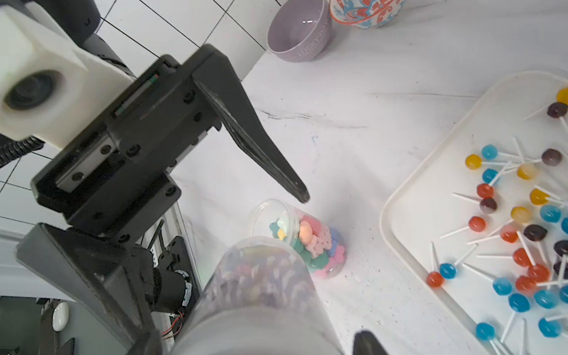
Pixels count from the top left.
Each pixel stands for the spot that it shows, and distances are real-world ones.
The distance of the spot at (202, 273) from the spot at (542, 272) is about 45.1 centimetres.
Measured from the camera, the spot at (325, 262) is 39.4 centimetres away.
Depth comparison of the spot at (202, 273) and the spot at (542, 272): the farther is the spot at (202, 273).
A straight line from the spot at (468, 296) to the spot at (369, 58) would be 31.8 centimetres long.
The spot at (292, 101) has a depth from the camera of 56.6 centimetres.
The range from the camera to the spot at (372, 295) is 38.9 centimetres.
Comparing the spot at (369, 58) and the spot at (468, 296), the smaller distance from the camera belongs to the spot at (468, 296).
